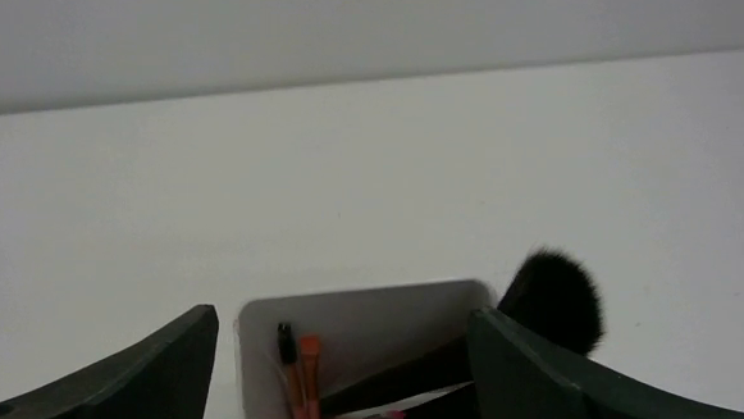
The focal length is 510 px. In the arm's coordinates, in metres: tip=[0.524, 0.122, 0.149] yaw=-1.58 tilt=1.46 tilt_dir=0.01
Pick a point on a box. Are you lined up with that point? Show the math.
Box: pixel (372, 329)
Going straight down, the gripper lands at: (371, 411)
Offset right in the picture: about 0.004 m
Offset up in the picture: about 0.022 m
Picture right, in the arm's axes = (cos(yaw), sin(yaw)) = (cos(-1.58), sin(-1.58)) = (-0.009, -1.000)
Picture up, in the arm's axes = (-sin(yaw), cos(yaw)) = (1.000, -0.009)
Move = offset right * picture right + offset up * picture up = 0.004 * (-0.009, -1.000) + 0.022 * (1.000, -0.009) = (0.022, -0.004) m
Target = tip + move = (0.524, 0.122) + (0.022, -0.004) = (0.546, 0.118) m
Distance to move = sqrt(0.022^2 + (-0.004)^2) = 0.022 m
Lined up (within 0.02 m)? 0.022 >= 0.02, so no
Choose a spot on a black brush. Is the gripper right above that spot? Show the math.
Black brush: pixel (551, 297)
Going straight down, the gripper lands at: (371, 411)
Offset right in the picture: about 0.061 m
Offset up in the picture: about 0.004 m
Picture right, in the arm's axes = (cos(yaw), sin(yaw)) = (cos(-1.58), sin(-1.58)) = (-0.009, -1.000)
Picture up, in the arm's axes = (-sin(yaw), cos(yaw)) = (1.000, -0.009)
Move = offset right * picture right + offset up * picture up = 0.061 * (-0.009, -1.000) + 0.004 * (1.000, -0.009) = (0.003, -0.061) m
Target = tip + move = (0.524, 0.122) + (0.003, -0.061) = (0.527, 0.061) m
Distance to move = sqrt(0.003^2 + (-0.061)^2) = 0.061 m
Lined up (within 0.02 m)? 0.061 >= 0.02, so no
